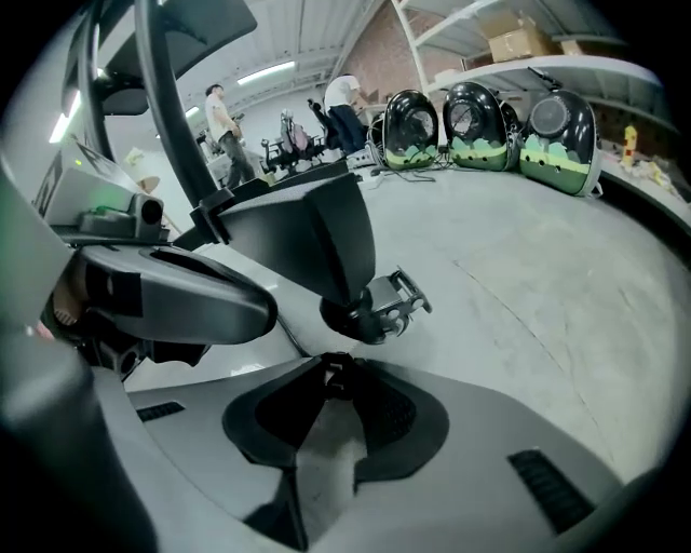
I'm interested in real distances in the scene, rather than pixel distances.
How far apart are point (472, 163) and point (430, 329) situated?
35.59 inches

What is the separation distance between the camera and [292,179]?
1.088 feet

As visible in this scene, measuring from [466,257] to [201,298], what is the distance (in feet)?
0.796

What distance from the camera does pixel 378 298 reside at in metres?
0.104

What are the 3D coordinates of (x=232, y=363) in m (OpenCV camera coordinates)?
(-0.119, 0.095, 0.146)

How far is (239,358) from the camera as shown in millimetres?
150

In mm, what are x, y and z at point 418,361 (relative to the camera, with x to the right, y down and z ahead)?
(57, 63, 108)

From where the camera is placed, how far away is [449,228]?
0.230 metres

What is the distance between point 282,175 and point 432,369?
3.360m

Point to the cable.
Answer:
(299, 347)

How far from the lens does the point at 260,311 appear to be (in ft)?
0.234

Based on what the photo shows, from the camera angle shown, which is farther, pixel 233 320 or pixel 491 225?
pixel 491 225

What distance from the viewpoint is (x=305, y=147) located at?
224.2cm

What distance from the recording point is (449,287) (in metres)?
0.148

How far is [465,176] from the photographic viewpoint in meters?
0.481

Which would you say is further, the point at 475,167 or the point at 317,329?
the point at 475,167

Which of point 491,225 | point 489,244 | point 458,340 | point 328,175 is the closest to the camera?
point 458,340

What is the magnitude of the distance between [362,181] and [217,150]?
2.482 m
